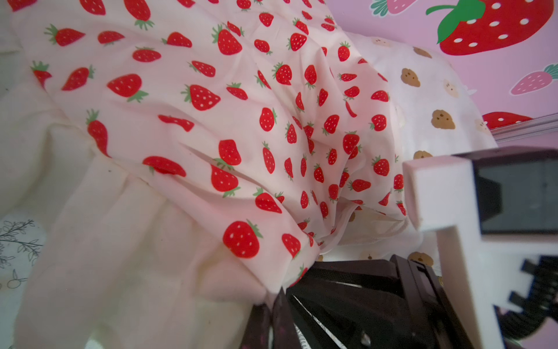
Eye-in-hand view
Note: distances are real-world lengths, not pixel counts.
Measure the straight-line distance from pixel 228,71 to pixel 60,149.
About 3.9 inches
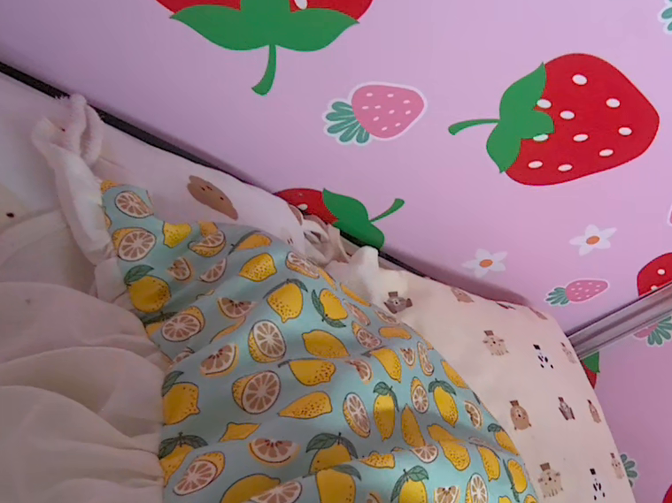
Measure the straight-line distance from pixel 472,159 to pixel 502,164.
About 1.4 inches
